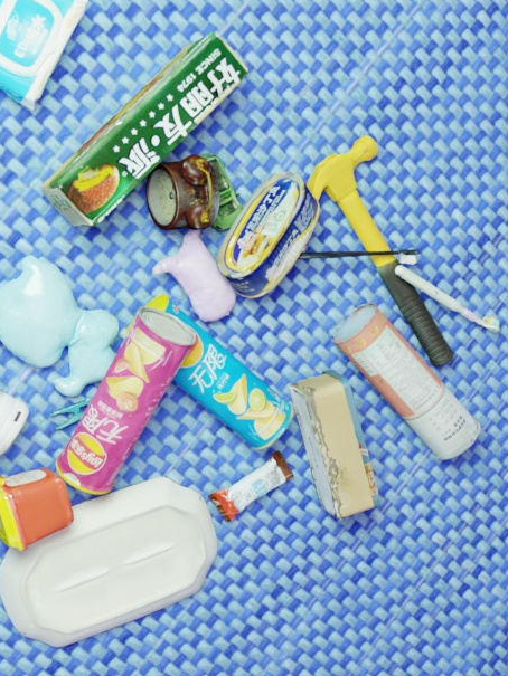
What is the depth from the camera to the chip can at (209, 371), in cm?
119.5
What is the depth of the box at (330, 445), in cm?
124.4
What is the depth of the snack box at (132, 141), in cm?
111.5
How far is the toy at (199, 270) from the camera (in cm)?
119.2
